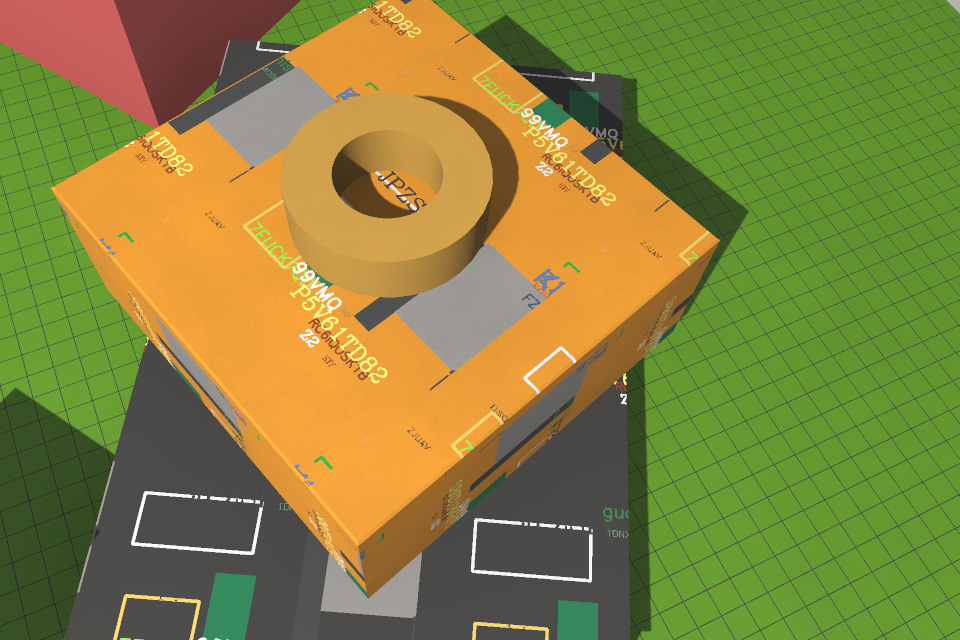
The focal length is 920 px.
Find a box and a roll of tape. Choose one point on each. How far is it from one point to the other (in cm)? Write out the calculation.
Box: at (387, 372), depth ≈ 25.6 cm
Roll of tape: at (384, 146), depth ≈ 28.0 cm
Gap across the image ≈ 6.7 cm
Depth gap = 28.0 - 25.6 = 2.4 cm
Distance = √(gap across the image² + depth gap²) = √(6.7² + 2.4²) = 7.1 cm
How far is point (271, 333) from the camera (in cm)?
26.0
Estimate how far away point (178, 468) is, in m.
0.302
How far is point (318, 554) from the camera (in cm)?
29.1
